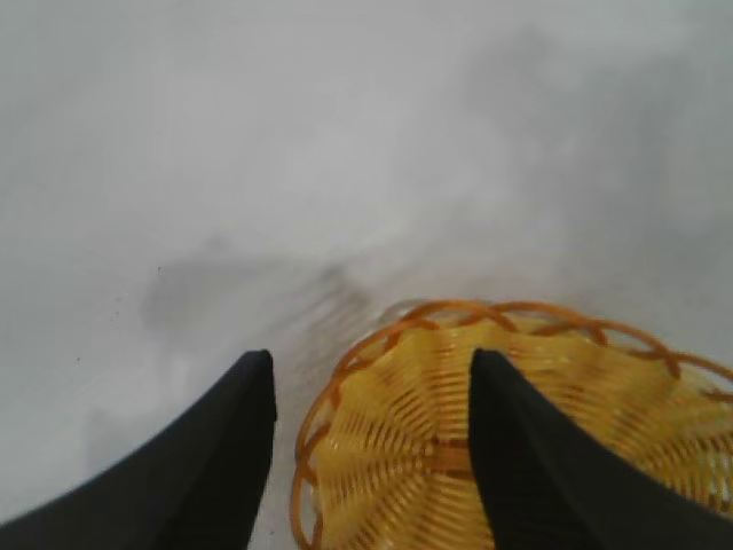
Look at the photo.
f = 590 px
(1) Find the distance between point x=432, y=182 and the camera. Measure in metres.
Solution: about 0.255 m
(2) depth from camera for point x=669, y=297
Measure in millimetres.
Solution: about 249 mm
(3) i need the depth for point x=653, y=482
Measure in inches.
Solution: about 3.1 in
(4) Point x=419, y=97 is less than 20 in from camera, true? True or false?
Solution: true
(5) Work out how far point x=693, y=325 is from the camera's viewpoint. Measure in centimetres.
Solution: about 24.8 cm
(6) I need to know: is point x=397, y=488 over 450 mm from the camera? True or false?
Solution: false
